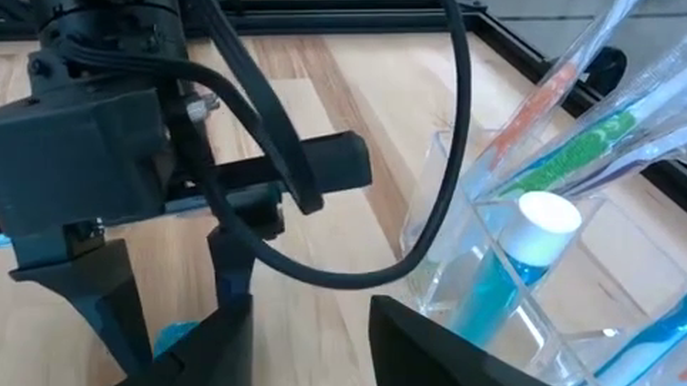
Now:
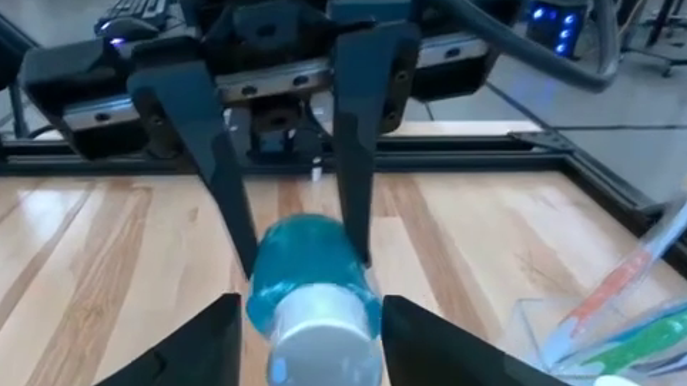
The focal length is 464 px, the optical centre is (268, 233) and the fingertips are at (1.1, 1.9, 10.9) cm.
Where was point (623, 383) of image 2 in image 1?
[547, 196]
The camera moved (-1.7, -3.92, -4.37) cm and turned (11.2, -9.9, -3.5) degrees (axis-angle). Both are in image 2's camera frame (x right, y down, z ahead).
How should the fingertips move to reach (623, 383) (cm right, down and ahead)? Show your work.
Match in image 1: (547, 196)
Lens distortion: small
Without the rotation = (547, 196) rotated by (-11.2, 9.9, 3.5) degrees = (672, 311)
Parallax in y = 311 - 383 = -72 px
Pixels from centre = 311 - 233 = 78 px
Depth = (focal length × move down - pixels from centre × move ahead) / parallax = (464 × (-3.92) - 78 × (-4.37)) / (-72) = (-1818.88 - (-340.86)) / (-72) = -1478.02 / (-72) = 20.5 cm
Right of the camera ≈ 15.9 cm
Down from the camera ≈ 6.8 cm
Offset = (right, down, depth) - fingertips = (15.9, 6.8, 20.5) - (1.1, 1.9, 10.9) = (14.8, 4.9, 9.6) cm
Between the fingers? no
